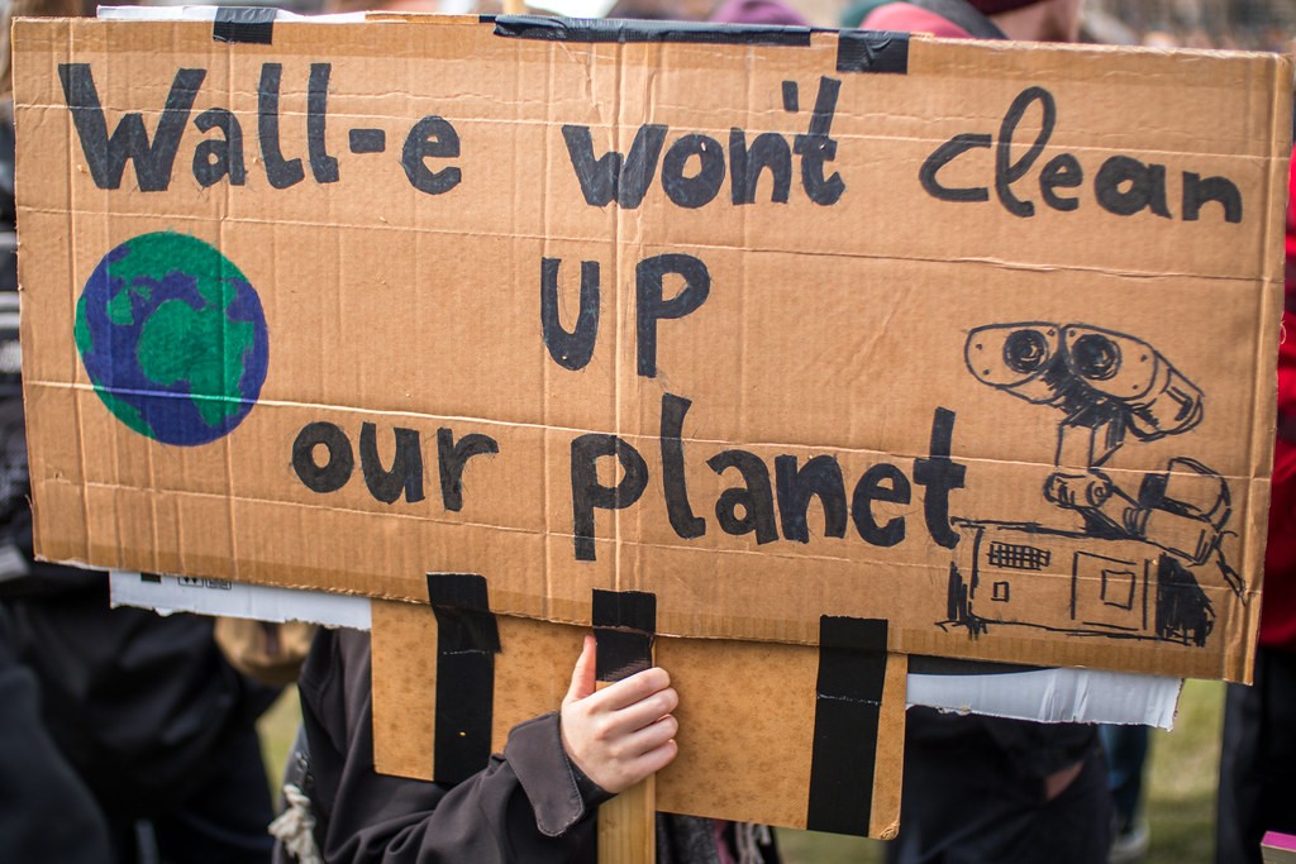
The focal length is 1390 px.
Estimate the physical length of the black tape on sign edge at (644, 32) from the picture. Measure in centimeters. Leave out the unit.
20.0

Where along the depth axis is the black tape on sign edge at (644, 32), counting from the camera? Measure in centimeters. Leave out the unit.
84.7

